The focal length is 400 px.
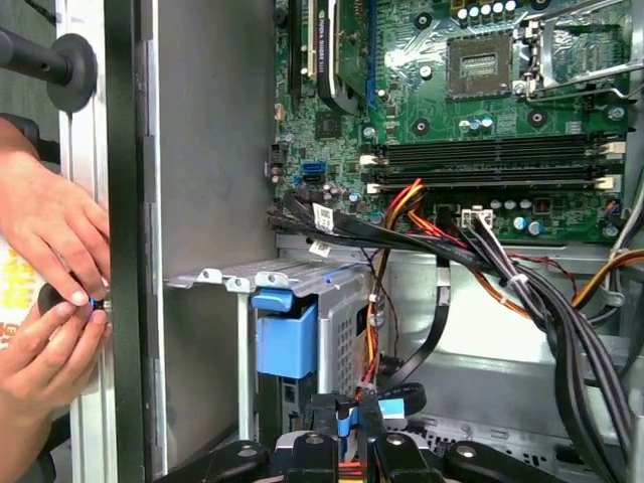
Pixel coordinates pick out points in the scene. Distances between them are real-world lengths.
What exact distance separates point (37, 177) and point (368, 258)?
36.3cm

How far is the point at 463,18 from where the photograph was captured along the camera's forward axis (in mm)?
264

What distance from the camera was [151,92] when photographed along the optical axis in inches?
7.35

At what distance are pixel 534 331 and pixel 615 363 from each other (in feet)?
0.268

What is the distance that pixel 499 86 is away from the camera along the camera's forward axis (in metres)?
0.262

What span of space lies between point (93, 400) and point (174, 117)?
0.386m

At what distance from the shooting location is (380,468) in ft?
0.326

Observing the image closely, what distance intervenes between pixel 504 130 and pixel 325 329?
0.185 metres

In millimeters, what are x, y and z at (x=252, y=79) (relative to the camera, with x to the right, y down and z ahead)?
(-51, -124, 298)

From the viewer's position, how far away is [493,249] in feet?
0.720

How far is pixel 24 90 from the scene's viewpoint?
1.532 metres

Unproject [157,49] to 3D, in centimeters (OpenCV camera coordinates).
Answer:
(-7.6, -9.1, 18.4)

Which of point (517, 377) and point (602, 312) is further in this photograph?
point (517, 377)

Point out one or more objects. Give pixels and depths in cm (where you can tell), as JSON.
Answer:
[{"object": "small perforated metal cage", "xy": [347, 333], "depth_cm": 21.6}, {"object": "flat black disk wire", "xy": [433, 335]}, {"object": "blue carrier", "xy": [287, 337], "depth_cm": 17.8}, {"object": "small blue connector", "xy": [344, 424]}]

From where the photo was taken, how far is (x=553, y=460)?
26.6cm

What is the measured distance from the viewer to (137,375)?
0.191 m

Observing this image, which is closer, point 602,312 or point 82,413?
point 602,312

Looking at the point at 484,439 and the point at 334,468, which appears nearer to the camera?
the point at 334,468
